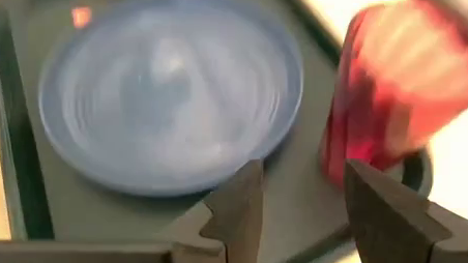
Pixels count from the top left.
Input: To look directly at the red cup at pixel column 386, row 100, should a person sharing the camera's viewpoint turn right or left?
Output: right
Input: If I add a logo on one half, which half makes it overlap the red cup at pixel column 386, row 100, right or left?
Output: right
